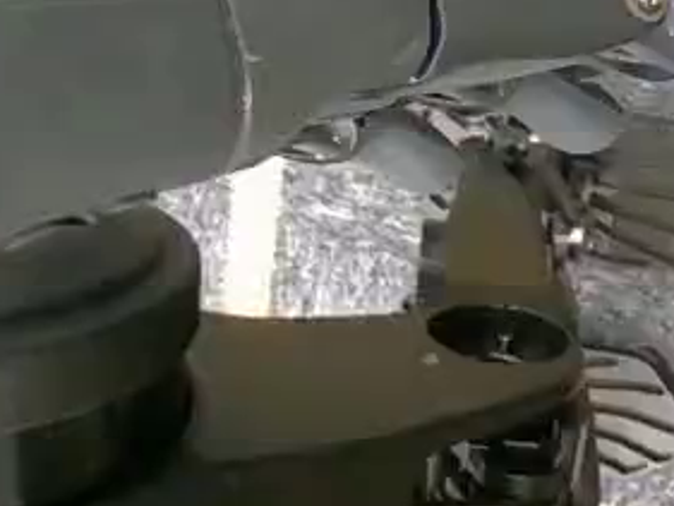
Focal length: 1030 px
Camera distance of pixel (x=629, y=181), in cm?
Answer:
roughly 65.4 cm
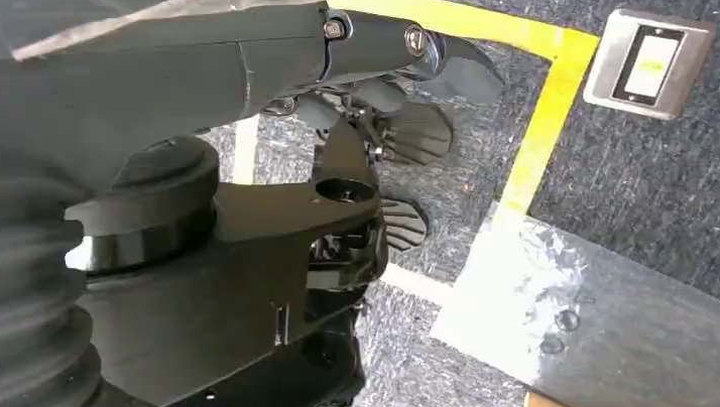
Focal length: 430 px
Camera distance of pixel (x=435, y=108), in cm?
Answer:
roughly 64.8 cm
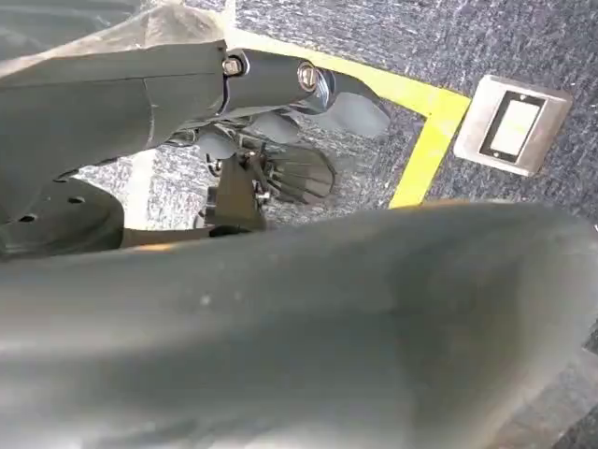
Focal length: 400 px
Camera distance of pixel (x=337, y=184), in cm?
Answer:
roughly 67.9 cm
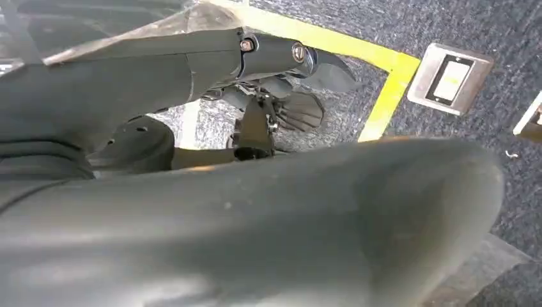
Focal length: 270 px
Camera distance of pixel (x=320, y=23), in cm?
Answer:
roughly 59.1 cm
